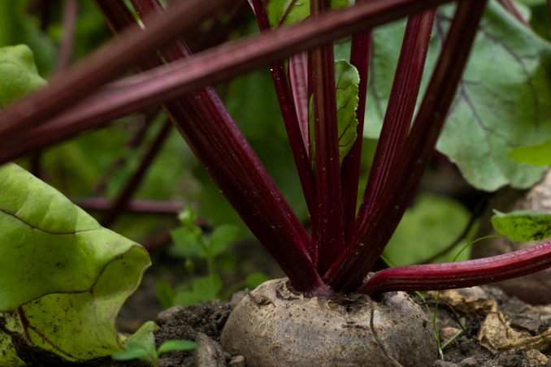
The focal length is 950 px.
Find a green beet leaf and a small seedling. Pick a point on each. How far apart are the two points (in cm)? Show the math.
Green beet leaf: at (483, 91), depth: about 37.4 cm
Small seedling: at (206, 252), depth: about 35.4 cm
Difference in the image plane: about 12.3 cm
Depth difference = 37.4 - 35.4 = 2.0 cm
Distance = sqrt(difference in the image plane^2 + depth difference^2) = sqrt(12.3^2 + 2.0^2) = 12.5 cm
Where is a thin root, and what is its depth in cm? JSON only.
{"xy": [385, 352], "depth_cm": 26.1}
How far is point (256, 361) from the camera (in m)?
0.265
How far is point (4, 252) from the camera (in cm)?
24.5
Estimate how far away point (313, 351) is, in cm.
25.9
